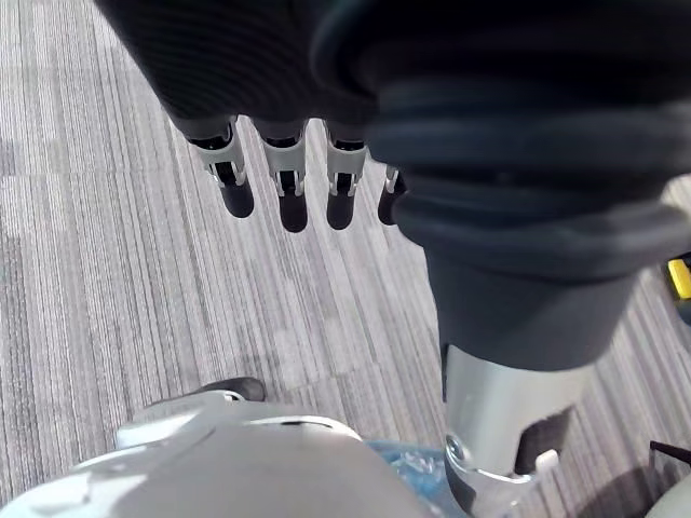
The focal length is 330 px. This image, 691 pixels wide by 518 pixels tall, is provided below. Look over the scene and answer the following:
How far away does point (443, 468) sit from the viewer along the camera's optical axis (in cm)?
38.9

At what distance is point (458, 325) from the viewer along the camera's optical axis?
69 mm

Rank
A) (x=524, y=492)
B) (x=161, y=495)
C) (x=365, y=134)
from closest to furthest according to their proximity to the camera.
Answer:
(x=365, y=134) → (x=524, y=492) → (x=161, y=495)

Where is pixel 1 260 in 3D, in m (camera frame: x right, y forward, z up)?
(-0.526, 0.481, 0.012)

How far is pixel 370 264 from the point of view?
2.317 ft

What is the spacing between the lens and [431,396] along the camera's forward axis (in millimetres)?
667

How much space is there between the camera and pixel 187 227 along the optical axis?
0.589 meters

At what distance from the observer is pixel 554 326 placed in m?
0.060

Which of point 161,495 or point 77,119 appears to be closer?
point 161,495

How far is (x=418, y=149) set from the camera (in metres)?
0.053

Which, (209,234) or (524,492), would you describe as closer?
(524,492)

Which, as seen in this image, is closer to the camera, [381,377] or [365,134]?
[365,134]

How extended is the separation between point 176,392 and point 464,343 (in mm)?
568

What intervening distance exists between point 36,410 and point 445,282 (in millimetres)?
630

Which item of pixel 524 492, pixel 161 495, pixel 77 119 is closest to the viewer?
pixel 524 492

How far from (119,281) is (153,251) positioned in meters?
0.068

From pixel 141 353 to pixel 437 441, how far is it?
55.6 centimetres

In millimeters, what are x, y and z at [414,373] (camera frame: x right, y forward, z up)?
(123, 668, -216)

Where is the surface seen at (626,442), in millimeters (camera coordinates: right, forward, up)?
(702, 834, -448)

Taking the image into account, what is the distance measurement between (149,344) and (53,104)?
458 mm

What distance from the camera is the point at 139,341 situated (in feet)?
1.694

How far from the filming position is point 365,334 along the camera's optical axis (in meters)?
0.655
